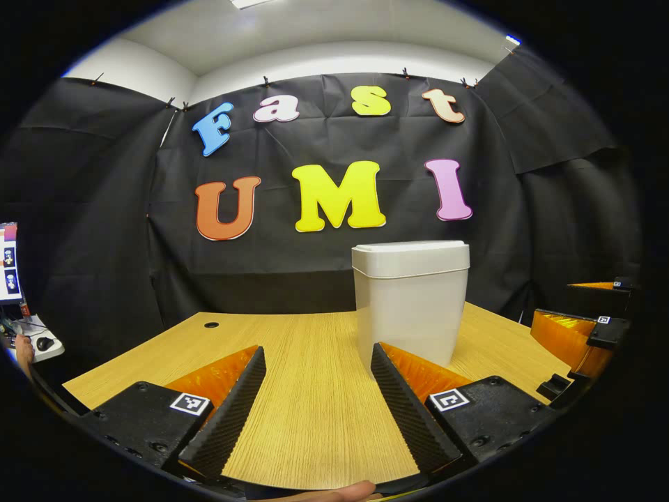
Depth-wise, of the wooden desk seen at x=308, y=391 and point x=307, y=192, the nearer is the wooden desk seen at x=308, y=391.
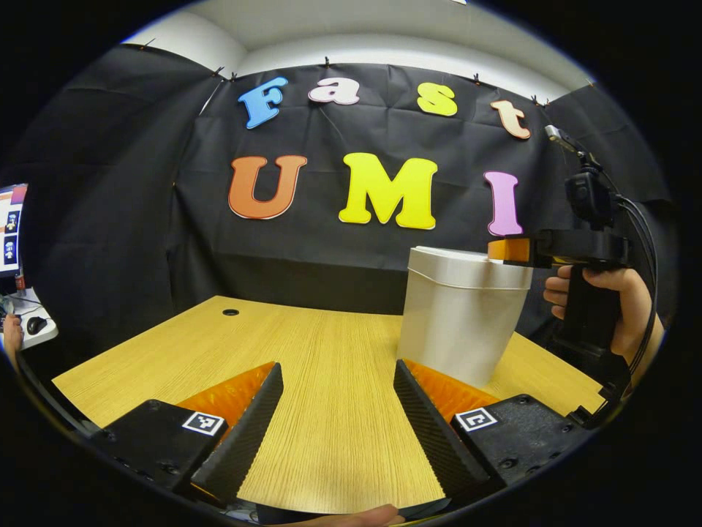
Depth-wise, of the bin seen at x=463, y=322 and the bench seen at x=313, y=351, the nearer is the bin.
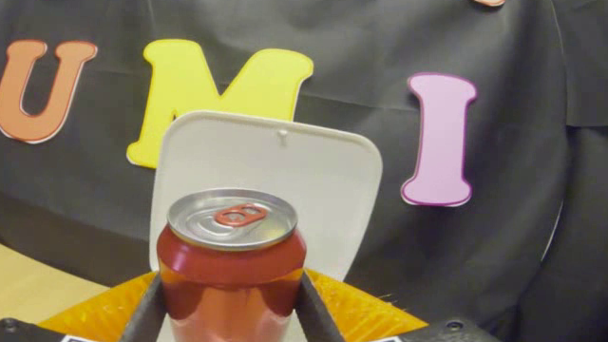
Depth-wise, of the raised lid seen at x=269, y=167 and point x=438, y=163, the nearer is the raised lid seen at x=269, y=167.
